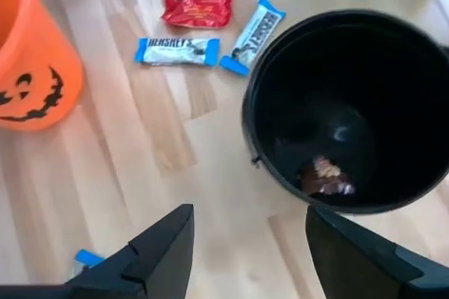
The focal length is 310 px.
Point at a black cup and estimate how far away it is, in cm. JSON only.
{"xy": [355, 100], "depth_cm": 31.4}
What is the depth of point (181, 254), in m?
0.086
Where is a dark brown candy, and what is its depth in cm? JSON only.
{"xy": [324, 181], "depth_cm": 24.4}
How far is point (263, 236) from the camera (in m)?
0.309
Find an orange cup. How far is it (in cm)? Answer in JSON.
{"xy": [6, 71], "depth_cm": 23.1}
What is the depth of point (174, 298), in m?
0.080
